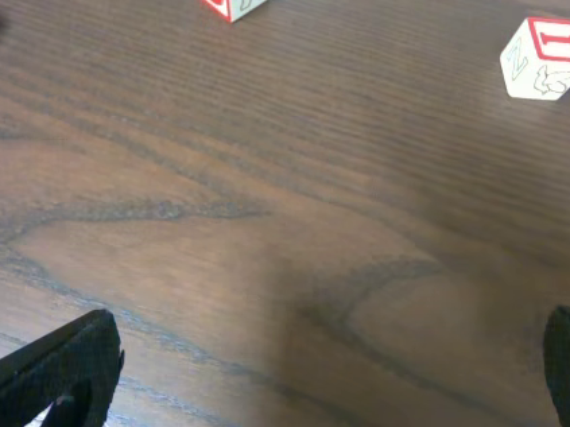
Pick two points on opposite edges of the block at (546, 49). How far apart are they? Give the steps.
Physical size ≈ 4.1 cm
Edge pixels: (543, 98), (548, 19)
Apparent size = √((548 − 543)² + (98 − 19)²) = 79 px
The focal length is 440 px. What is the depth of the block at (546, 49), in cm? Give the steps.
Distance = focal length × physical size ÷ apparent size = 440 × 4.1 ÷ 79 = 22.8 cm
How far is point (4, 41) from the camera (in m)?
0.218
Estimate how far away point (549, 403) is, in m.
0.176
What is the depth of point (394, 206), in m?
0.205
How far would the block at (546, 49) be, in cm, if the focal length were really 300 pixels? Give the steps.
Distance = focal length × physical size ÷ apparent size = 300 × 4.1 ÷ 79 = 15.6 cm
